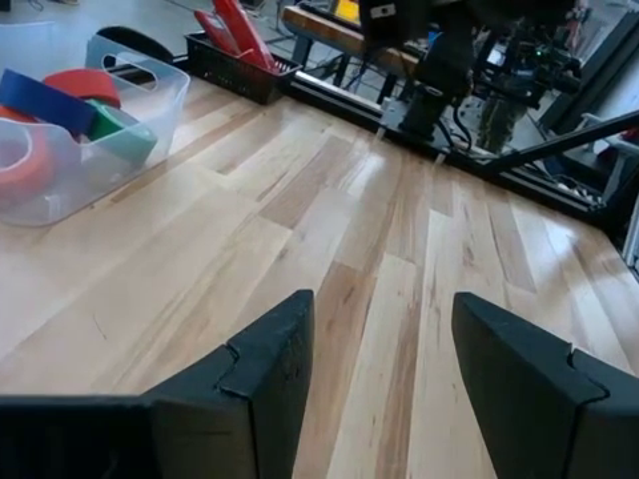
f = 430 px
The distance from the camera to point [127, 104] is 404 millimeters.
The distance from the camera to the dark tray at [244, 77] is 627 millimeters.
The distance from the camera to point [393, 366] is 290 millimeters.
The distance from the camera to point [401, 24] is 411 millimeters.
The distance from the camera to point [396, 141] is 665 millimeters.
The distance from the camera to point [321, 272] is 348 millimeters.
